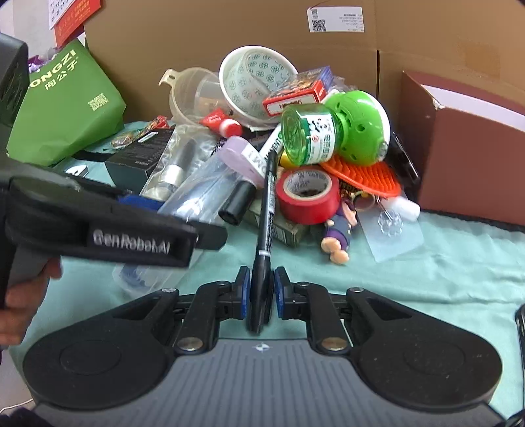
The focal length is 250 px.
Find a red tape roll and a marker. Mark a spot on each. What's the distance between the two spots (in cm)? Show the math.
Red tape roll: at (316, 205), depth ≈ 16.8 cm
Marker: at (261, 291), depth ≈ 12.5 cm
Gap in the image plane ≈ 6.0 cm
Depth gap = 16.8 − 12.5 = 4.3 cm
Straight-line distance = √(gap in the image plane² + depth gap²) = √(6.0² + 4.3²) = 7.4 cm
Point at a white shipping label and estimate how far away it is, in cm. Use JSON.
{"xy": [328, 18], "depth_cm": 26.1}
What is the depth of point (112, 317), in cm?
6.1
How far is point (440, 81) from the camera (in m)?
0.25
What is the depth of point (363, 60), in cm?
28.8
